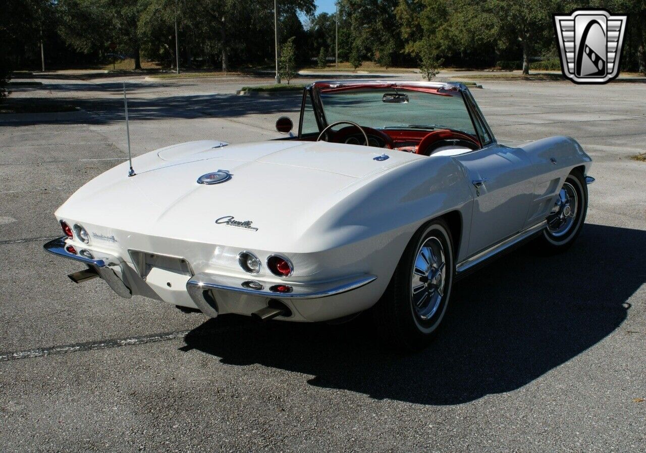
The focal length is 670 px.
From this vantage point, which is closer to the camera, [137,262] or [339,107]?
[137,262]

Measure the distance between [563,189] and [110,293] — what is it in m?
3.52

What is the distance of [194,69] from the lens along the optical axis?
58.9m

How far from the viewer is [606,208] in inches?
278

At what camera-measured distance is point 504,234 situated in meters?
4.32

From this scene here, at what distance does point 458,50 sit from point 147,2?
84.9ft

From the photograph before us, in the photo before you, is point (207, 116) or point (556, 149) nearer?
point (556, 149)

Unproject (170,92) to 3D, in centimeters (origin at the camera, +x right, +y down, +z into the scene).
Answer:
(-683, -600, 3005)

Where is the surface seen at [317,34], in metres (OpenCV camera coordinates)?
(-0.57, -20.72, 72.38)

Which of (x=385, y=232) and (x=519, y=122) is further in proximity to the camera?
(x=519, y=122)

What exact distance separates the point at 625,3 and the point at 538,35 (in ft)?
18.0

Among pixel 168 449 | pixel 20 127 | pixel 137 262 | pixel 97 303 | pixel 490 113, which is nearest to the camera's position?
pixel 168 449

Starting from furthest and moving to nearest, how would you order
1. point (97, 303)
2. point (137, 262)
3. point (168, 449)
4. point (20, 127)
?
point (20, 127), point (97, 303), point (137, 262), point (168, 449)

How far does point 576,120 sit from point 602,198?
1007 cm

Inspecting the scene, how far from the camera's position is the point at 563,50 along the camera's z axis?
72.5ft

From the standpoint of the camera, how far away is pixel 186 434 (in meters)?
2.83

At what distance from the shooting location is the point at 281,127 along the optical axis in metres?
5.19

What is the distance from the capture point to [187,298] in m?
3.17

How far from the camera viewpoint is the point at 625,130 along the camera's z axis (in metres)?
14.8

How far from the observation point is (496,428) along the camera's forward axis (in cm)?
287

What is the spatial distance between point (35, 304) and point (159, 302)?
2.58ft

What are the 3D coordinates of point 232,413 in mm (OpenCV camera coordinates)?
(-404, 837, 3002)

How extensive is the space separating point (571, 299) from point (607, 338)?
610 millimetres
